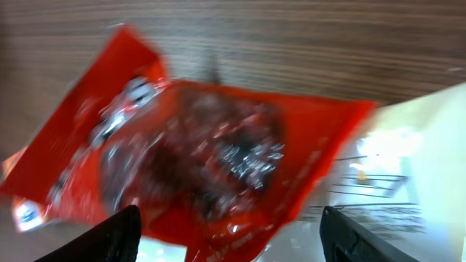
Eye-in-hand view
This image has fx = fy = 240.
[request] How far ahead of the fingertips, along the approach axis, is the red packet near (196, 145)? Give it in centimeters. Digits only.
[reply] 3.9
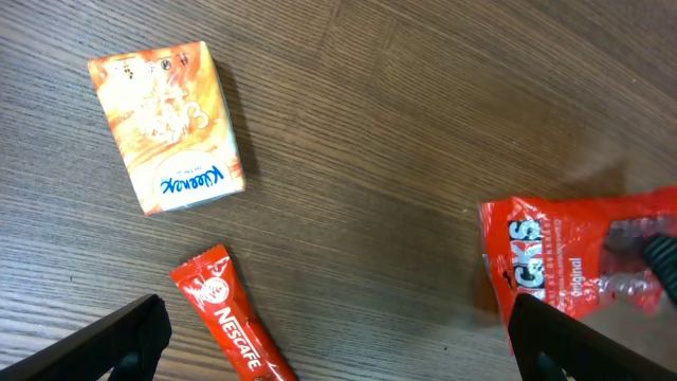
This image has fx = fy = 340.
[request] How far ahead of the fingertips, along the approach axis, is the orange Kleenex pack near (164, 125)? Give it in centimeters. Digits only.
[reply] 8.6
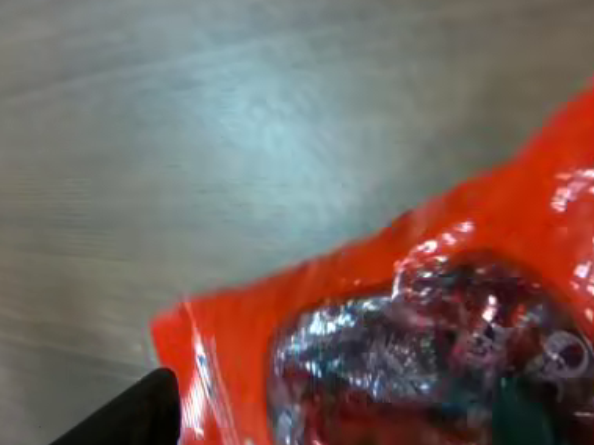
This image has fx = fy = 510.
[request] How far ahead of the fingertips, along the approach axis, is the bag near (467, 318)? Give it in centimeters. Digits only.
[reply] 2.0
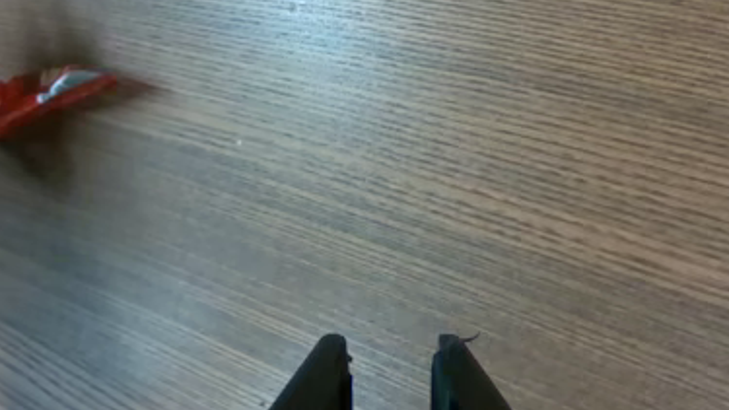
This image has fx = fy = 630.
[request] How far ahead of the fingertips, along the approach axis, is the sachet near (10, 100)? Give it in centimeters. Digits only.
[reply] 19.6
